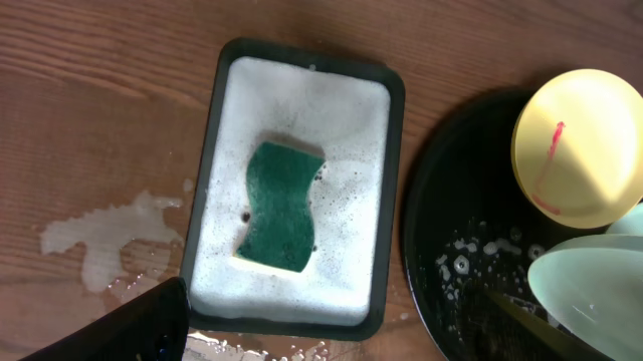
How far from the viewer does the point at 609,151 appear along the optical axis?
1.281 feet

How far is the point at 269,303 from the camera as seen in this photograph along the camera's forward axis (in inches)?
12.37

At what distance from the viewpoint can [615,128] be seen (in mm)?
388

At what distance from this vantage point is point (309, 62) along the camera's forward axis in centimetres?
34.4

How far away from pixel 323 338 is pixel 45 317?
0.251m

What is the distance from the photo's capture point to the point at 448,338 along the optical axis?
0.346m

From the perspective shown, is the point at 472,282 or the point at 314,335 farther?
the point at 472,282

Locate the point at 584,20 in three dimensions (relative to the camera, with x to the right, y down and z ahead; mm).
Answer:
(366, -226, 452)

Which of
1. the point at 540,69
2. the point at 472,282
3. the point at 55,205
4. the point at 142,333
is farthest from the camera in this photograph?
the point at 540,69

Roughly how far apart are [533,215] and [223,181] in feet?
1.178

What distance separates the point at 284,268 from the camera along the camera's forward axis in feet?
1.007

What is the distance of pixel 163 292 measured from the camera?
0.083m

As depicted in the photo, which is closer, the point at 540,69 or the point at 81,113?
the point at 81,113

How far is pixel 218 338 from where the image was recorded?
12.34 inches

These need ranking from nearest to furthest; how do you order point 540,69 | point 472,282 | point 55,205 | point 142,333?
point 142,333
point 55,205
point 472,282
point 540,69

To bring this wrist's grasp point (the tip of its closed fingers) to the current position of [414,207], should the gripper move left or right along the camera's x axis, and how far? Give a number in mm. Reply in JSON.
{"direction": "right", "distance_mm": 101}

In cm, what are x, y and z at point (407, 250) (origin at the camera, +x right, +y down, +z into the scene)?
(8.9, 7.3, 34.5)

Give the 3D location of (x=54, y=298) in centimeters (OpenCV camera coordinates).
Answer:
(-24.4, 10.7, 29.4)

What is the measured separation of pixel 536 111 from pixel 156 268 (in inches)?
17.62

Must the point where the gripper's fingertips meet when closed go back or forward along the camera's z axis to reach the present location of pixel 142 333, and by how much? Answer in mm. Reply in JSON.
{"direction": "back", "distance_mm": 22}

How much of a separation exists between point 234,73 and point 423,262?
0.924ft

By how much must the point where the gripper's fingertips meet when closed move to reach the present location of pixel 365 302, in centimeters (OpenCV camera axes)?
(4.4, 8.9, 23.5)

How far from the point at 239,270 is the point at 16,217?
0.208 metres

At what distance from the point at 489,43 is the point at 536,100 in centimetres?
9.9

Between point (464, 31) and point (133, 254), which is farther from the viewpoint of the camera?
point (464, 31)

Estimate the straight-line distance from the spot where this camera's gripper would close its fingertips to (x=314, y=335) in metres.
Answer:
0.238

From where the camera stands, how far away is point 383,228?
342 millimetres
